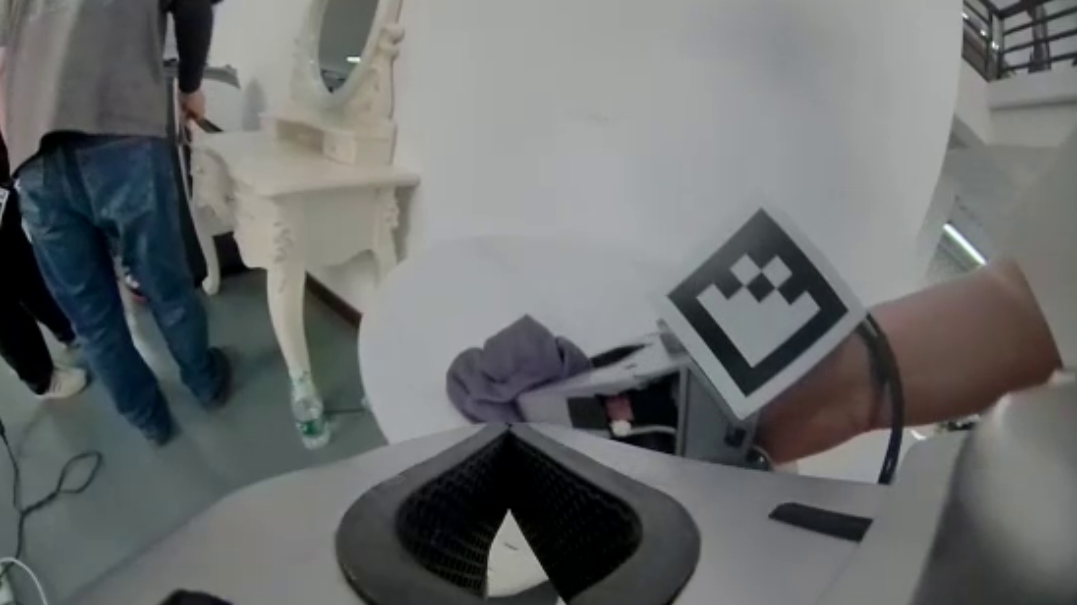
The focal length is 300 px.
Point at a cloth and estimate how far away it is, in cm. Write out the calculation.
Pixel: (521, 356)
Endpoints: (460, 409), (556, 338)
Apparent size = √((556 − 460)² + (409 − 338)²) = 119 px
Actual size ≈ 8.5 cm
Depth = focal length × actual size / apparent size = 300 × 8.5 / 119 = 21.4 cm
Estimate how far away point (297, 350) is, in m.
0.685
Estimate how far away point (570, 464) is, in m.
0.076
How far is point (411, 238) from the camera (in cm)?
93.2
